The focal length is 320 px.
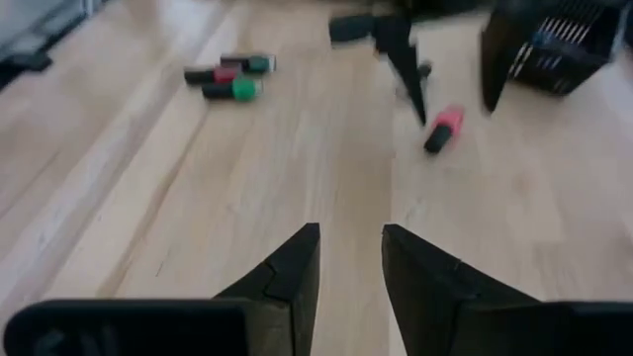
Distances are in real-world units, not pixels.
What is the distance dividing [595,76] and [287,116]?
369mm

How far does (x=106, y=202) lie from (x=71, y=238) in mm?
36

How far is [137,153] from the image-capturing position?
0.29 m

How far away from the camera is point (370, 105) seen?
1.107 ft

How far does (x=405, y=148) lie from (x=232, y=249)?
178 mm

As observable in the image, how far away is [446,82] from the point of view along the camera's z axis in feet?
1.19

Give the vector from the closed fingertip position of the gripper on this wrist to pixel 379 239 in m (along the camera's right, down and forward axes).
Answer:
(0.035, 0.027, 0.135)

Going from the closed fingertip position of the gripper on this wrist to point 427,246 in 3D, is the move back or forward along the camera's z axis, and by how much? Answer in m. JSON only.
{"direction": "back", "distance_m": 0.025}

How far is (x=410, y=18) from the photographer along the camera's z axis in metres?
0.23

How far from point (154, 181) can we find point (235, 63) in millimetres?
161

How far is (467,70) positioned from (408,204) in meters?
0.21

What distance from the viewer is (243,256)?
235mm

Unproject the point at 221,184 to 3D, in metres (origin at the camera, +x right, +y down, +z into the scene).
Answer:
(-0.084, 0.004, 0.274)

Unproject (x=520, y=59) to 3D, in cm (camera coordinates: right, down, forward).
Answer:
(21.3, -12.8, 33.6)

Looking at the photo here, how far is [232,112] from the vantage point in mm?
328

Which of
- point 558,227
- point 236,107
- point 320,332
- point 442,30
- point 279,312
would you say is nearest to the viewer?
point 279,312

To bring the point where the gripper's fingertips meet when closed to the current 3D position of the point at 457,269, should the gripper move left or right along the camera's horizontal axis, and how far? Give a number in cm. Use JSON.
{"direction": "right", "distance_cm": 2.0}

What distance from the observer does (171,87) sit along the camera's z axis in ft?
1.15

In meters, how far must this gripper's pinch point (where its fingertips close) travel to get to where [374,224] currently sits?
0.15

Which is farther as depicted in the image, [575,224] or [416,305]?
[575,224]

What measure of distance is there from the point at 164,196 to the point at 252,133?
0.10 meters

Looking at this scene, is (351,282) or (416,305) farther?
(351,282)

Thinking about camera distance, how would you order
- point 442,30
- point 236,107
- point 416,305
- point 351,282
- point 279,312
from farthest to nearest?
point 442,30
point 236,107
point 351,282
point 416,305
point 279,312

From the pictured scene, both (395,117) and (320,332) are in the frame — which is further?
(395,117)

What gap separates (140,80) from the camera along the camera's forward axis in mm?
357

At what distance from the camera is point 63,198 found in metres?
0.26

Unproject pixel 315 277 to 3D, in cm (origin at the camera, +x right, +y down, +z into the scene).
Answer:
(-0.1, 2.7, 8.7)
